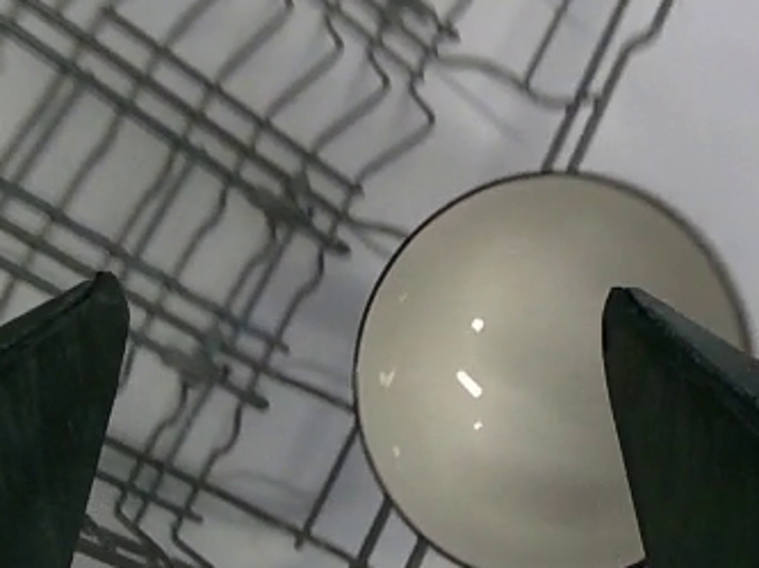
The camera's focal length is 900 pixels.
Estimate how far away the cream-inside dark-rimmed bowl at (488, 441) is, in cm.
25.4
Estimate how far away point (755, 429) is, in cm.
8.8
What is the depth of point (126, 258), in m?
0.382
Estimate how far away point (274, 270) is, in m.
0.427
